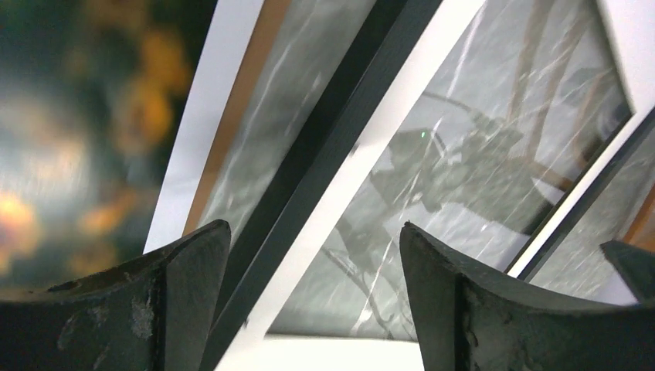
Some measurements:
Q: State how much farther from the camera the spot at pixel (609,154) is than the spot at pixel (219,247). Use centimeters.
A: 20.6
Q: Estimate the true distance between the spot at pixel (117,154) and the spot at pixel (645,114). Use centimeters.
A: 45.5
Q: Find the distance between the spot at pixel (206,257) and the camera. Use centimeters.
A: 12.0
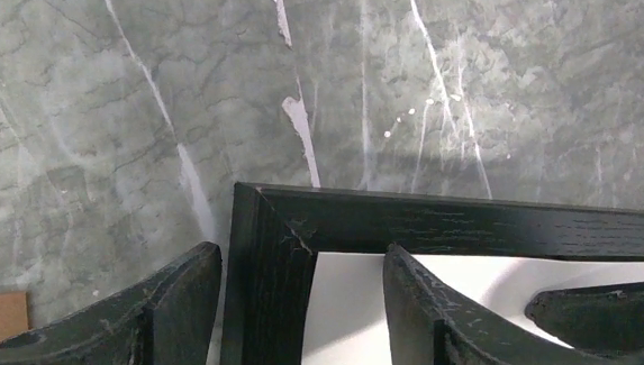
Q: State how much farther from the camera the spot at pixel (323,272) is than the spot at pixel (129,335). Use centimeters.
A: 6.5
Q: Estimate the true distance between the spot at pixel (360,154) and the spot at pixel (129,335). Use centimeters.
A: 11.0
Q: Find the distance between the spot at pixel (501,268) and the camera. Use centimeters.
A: 17.1
